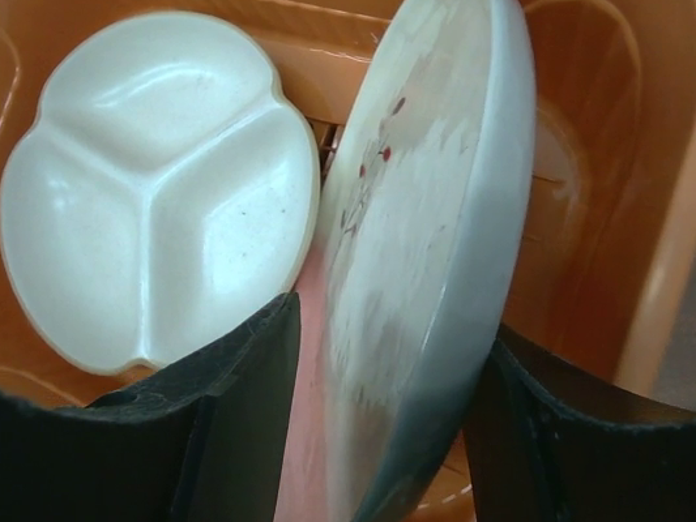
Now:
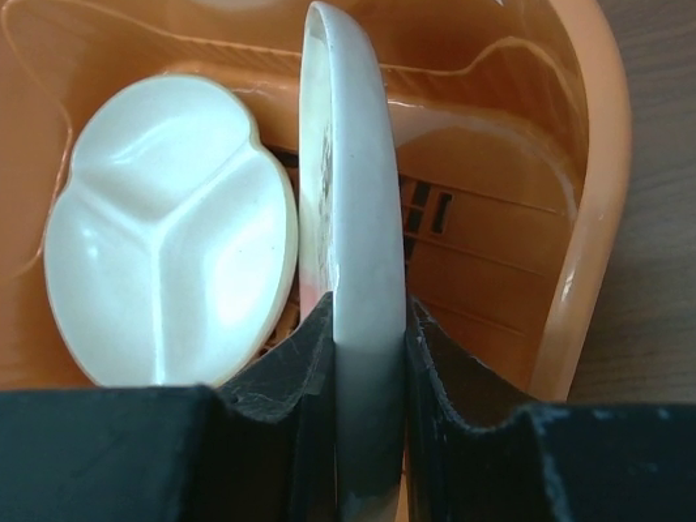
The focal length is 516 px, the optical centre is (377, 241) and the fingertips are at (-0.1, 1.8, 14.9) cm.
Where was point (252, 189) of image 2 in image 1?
[269, 145]
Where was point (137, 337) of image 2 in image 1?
[115, 303]
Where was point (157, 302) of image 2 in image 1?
[145, 264]
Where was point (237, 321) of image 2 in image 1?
[235, 291]
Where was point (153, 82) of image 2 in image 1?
[148, 20]
